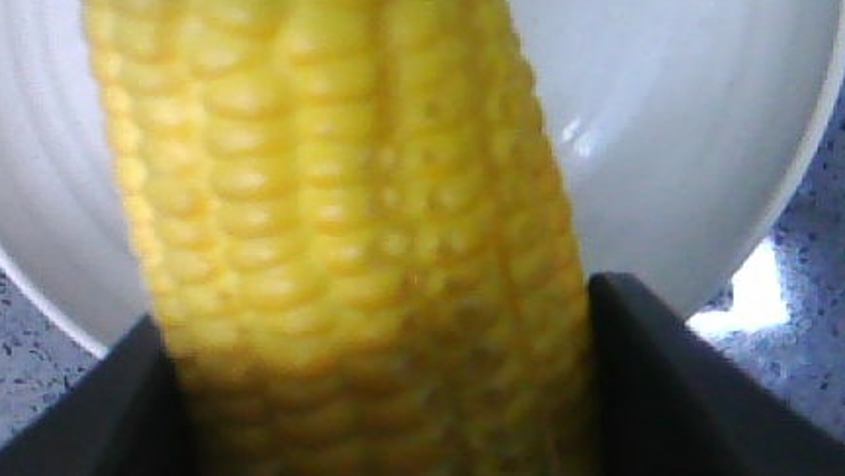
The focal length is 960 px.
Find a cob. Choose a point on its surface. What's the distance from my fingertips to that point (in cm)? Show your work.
Where the fingertips would meet: pixel (401, 340), depth ≈ 12.0 cm
Cob: pixel (339, 183), depth ≈ 8.7 cm
Ahead = object depth − fingertip depth = 8.7 − 12.0 = -3.3 cm
Right of the fingertips ≈ -0.6 cm
Down from the fingertips ≈ -2.3 cm
Distance = √(ahead² + right² + down²) = √((-3.3)² + (-0.6)² + (-2.3)²) = 4.1 cm
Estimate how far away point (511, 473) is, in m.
0.10
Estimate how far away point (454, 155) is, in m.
0.09
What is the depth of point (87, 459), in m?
0.08
